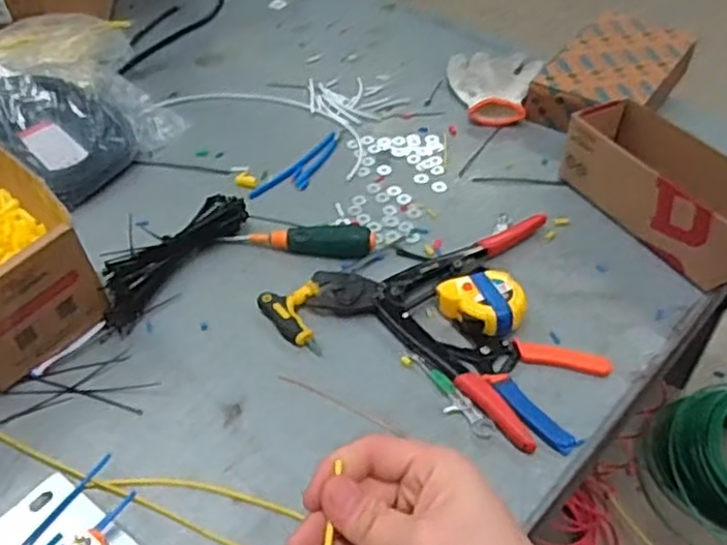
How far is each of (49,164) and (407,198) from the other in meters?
0.43

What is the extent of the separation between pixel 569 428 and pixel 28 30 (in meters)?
0.94

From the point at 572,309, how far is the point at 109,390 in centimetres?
44.8

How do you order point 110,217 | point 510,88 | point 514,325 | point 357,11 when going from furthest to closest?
point 357,11 > point 510,88 > point 110,217 > point 514,325

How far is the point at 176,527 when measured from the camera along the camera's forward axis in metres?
0.56

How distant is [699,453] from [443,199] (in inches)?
20.92

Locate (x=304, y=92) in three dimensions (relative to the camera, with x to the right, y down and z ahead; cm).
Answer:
(-8.2, -24.9, 102.8)

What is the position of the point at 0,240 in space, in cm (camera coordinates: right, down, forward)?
(-35.6, -3.1, 71.5)

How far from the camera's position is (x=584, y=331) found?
708 mm

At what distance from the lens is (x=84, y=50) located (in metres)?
1.05

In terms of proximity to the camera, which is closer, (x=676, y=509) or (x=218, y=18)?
(x=676, y=509)

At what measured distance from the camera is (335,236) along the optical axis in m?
0.78

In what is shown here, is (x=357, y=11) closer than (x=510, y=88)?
No

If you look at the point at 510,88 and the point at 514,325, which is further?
the point at 510,88

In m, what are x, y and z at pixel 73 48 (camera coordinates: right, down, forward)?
(-0.410, -0.317, 1.044)

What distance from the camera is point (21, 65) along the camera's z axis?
0.92 metres

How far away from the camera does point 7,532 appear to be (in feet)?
1.77

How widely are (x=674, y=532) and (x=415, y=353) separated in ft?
1.90

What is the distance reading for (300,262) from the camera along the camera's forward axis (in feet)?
2.55

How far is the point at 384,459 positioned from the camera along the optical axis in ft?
1.23

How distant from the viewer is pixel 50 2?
1144mm

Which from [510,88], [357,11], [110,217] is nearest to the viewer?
[110,217]

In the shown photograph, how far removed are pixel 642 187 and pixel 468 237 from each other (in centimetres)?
18.6
